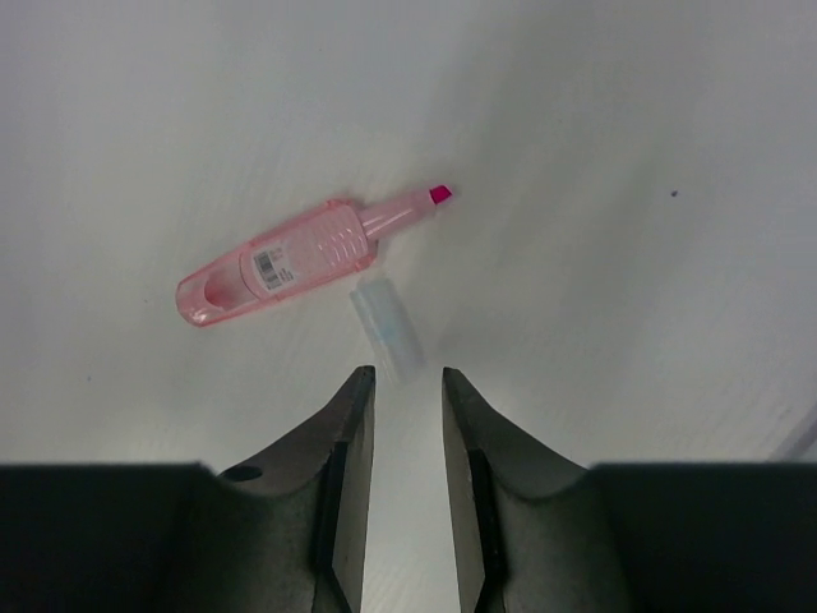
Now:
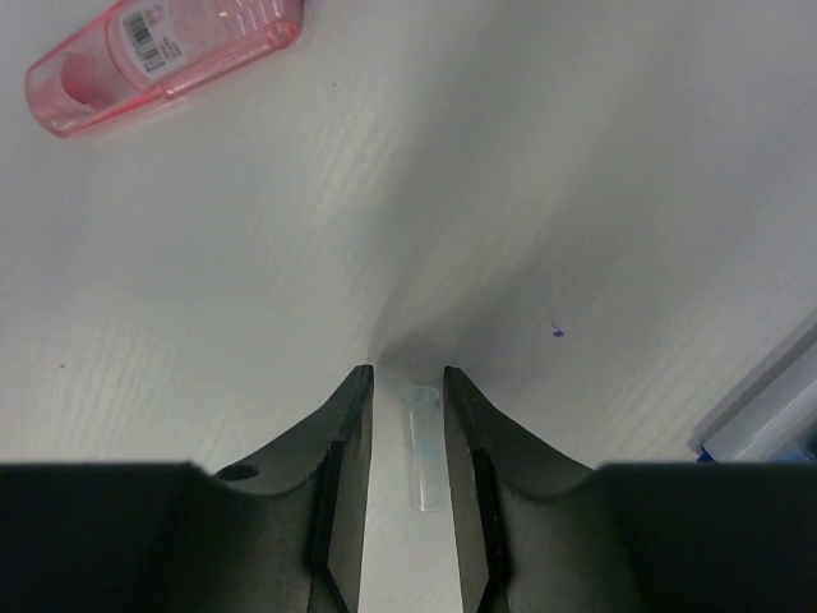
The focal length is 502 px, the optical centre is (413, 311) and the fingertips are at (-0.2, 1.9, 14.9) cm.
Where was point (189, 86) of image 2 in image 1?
[295, 294]
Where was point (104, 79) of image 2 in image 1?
[234, 291]
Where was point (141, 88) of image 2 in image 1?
[261, 298]
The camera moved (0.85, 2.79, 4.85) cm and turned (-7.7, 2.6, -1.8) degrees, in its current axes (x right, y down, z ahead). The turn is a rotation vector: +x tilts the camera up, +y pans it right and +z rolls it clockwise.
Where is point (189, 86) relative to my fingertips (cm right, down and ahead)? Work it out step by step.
Match in image 1: (295, 294)
Lens distortion: small
With the camera's turn undone = (295, 294) rotated by (7.7, -2.6, 1.8) degrees = (270, 221)
Disparity in y = 221 - 86 = 135 px
Pixels from centre = 221 - 311 = -90 px
Depth = (focal length · move down - pixels from centre · move ahead) / disparity = (502 · 2.79 - (-90) · 4.85) / 135 = (1400.58 - (-436.5)) / 135 = 1837.08 / 135 = 13.6 cm
Right of the camera ≈ -6.2 cm
Down from the camera ≈ -6.2 cm
From the fingertips = (right, down, depth) - fingertips = (-6.2, -6.2, 13.6) - (-0.2, 1.9, 14.9) = (-6.0, -8.1, -1.3) cm
Between the fingers? no
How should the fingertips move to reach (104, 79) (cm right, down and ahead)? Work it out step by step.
Match in image 1: (234, 291)
Lens distortion: small
With the camera's turn undone = (234, 291) rotated by (7.7, -2.6, 1.8) degrees = (207, 215)
Disparity in y = 215 - 79 = 136 px
Pixels from centre = 215 - 311 = -96 px
Depth = (focal length · move down - pixels from centre · move ahead) / disparity = (502 · 2.79 - (-96) · 4.85) / 136 = (1400.58 - (-465.6)) / 136 = 1866.18 / 136 = 13.7 cm
Right of the camera ≈ -8.5 cm
Down from the camera ≈ -6.5 cm
From the fingertips = (right, down, depth) - fingertips = (-8.5, -6.5, 13.7) - (-0.2, 1.9, 14.9) = (-8.3, -8.4, -1.2) cm
Between the fingers? no
